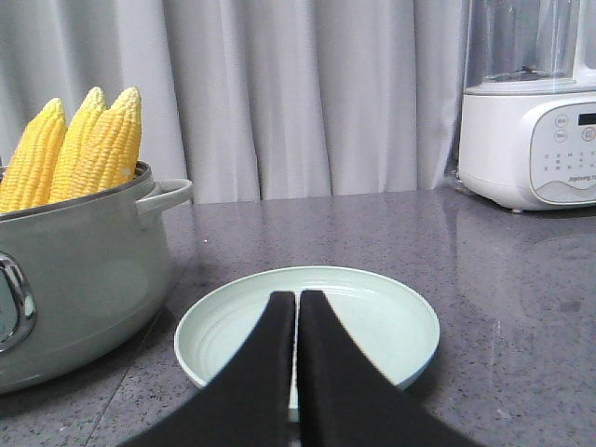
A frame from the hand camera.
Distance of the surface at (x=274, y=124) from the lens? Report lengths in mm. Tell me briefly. About 812mm from the camera.
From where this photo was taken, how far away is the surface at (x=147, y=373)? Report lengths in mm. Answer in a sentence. The camera is 350mm from the surface at (x=147, y=373).
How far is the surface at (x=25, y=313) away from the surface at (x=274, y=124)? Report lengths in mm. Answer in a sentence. My estimate is 573mm.
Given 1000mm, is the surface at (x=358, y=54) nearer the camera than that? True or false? True
